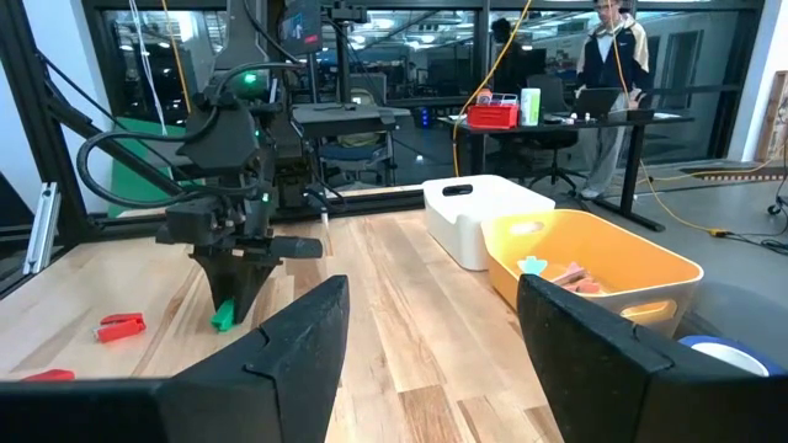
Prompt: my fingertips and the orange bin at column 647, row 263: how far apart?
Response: It's 14.9 inches.

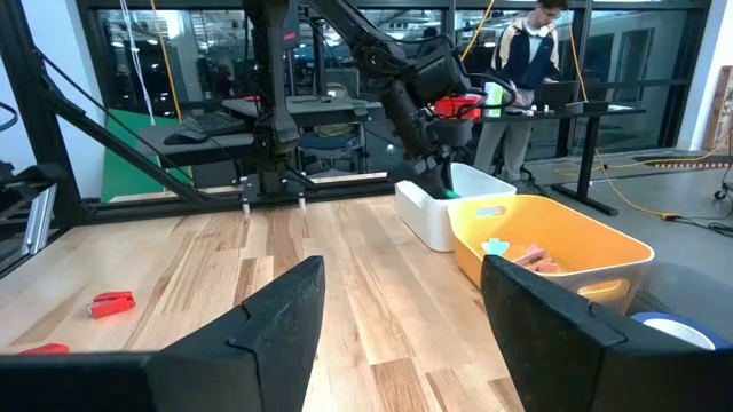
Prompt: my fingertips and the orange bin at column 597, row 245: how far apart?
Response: It's 15.1 inches.

